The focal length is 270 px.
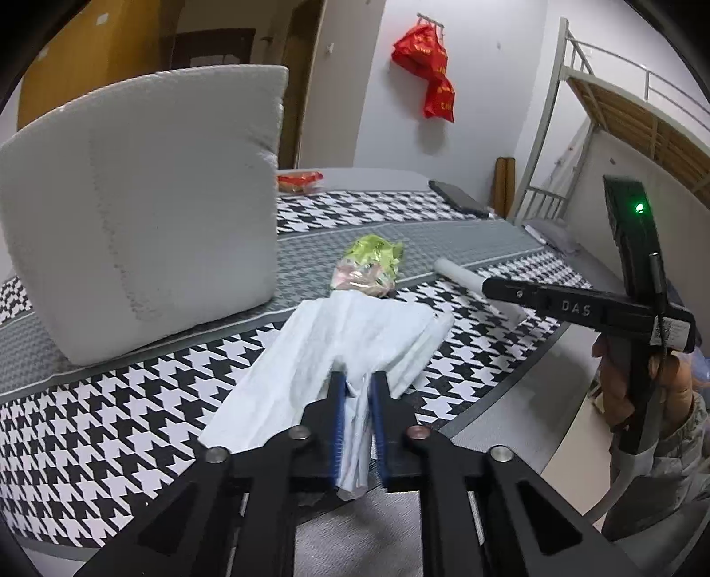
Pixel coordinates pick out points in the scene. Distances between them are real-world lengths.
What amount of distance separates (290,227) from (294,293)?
0.393 feet

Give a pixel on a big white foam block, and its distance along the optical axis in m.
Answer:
(147, 204), 0.100 m

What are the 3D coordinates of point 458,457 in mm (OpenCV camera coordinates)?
(31, 45, 70)

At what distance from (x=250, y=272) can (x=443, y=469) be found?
0.523ft

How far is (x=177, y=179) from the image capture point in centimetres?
10.4

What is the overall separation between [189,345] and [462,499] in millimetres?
177

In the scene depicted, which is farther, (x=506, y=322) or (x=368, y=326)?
(x=506, y=322)

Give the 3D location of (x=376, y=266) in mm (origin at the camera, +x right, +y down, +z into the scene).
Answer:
(15, -32, 206)

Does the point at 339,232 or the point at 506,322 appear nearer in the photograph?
the point at 506,322

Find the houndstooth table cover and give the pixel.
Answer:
(111, 422)

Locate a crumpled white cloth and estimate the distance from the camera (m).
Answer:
(351, 342), 0.140 m

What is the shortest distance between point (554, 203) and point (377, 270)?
2.127 metres

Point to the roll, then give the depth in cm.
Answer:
[462,282], 24.4 cm

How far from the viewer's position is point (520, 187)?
1.165 metres

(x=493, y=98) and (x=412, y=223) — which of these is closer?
(x=412, y=223)

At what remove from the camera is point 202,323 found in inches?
6.65

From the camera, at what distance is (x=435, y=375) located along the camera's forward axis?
176mm

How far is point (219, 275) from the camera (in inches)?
6.18

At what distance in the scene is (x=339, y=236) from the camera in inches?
11.72

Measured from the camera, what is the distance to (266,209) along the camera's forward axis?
0.492 ft

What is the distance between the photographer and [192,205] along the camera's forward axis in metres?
0.118
